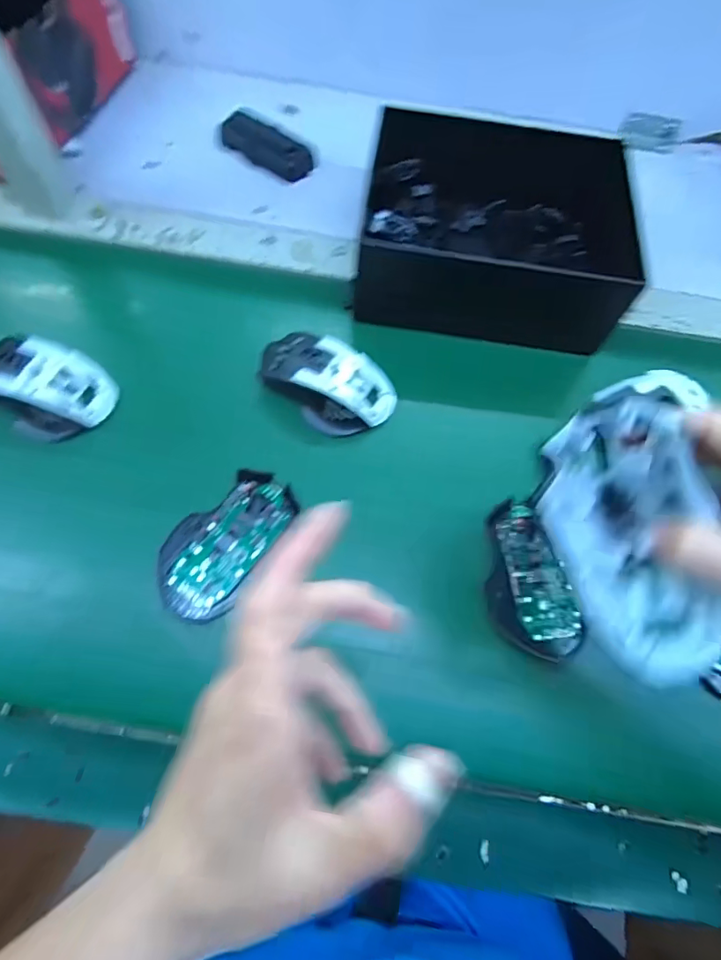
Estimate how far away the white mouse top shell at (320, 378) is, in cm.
40.4
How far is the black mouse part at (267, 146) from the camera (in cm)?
51.6
